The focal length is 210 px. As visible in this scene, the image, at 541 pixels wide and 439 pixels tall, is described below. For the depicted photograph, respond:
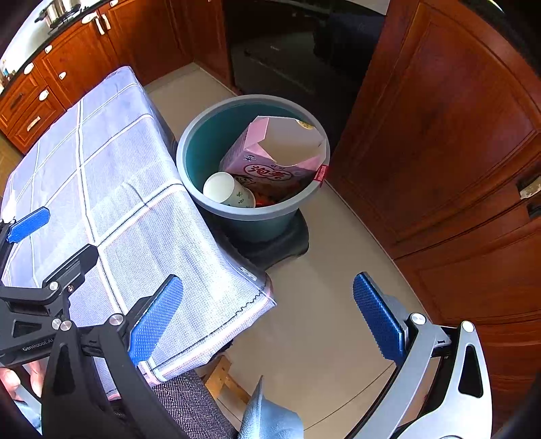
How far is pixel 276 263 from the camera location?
60.6 cm

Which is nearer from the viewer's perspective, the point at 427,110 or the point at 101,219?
the point at 101,219

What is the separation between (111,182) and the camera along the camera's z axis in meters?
0.21

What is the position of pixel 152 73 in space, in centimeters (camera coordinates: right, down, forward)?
(-68.1, -86.2, 87.0)

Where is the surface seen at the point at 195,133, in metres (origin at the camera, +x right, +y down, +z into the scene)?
(-0.124, -0.148, 0.323)

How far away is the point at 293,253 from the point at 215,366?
0.39 meters

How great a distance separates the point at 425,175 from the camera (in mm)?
316

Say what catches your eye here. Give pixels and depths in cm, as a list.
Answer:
- pink carton (271, 159): 27.7 cm
- white paper cup (227, 189): 31.6 cm

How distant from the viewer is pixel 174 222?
19.1 centimetres

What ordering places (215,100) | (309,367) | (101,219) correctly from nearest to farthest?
(101,219) < (309,367) < (215,100)

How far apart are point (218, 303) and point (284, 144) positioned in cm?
21.2

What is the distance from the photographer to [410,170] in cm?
34.6

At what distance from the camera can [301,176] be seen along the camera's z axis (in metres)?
0.31

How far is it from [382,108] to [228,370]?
0.76 m

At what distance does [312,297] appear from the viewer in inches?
22.48

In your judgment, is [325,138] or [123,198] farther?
[325,138]

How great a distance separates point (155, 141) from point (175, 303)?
0.23 meters

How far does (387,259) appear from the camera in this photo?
59.5cm
